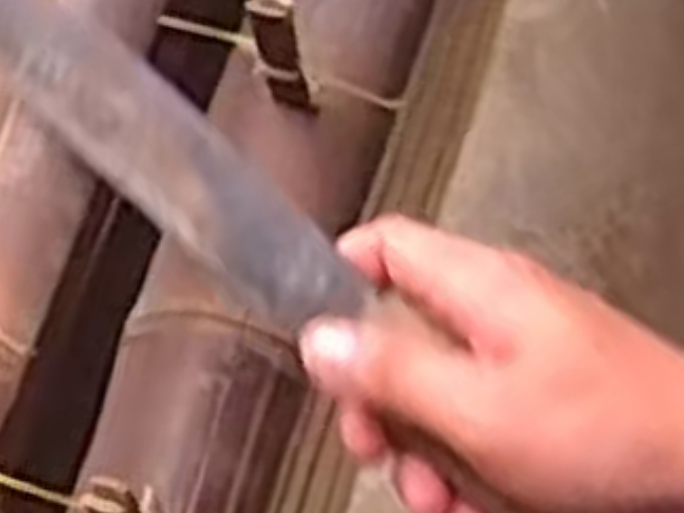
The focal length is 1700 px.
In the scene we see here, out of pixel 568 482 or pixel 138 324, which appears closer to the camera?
pixel 568 482

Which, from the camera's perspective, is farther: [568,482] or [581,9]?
[581,9]

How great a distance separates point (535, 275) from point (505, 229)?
1141 millimetres

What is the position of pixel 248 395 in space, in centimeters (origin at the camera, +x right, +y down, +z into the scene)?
(-3.4, 5.1, 62.2)

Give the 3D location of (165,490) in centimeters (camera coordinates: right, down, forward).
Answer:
(-6.3, 8.4, 60.8)

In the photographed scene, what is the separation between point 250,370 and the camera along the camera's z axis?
2.044 ft

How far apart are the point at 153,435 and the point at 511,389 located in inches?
7.47

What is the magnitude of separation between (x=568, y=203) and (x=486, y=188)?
0.083m

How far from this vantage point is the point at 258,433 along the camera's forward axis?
62.2 centimetres

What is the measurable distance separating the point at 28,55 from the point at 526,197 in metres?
1.127

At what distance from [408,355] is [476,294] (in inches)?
1.14

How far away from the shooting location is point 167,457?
614 millimetres

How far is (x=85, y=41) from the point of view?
550 mm

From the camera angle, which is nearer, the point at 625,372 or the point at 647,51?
the point at 625,372

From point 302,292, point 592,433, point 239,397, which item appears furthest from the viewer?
point 239,397

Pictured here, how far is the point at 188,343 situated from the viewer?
63.3cm

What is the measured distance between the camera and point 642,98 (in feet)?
5.684

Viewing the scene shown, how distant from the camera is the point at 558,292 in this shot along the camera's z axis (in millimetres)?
493

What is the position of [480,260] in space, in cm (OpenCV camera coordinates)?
(4.1, 0.1, 50.3)

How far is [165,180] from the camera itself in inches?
21.25

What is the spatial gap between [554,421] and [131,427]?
0.207m

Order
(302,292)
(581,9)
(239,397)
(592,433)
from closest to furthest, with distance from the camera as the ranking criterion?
(592,433)
(302,292)
(239,397)
(581,9)

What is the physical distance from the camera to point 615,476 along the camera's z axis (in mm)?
472
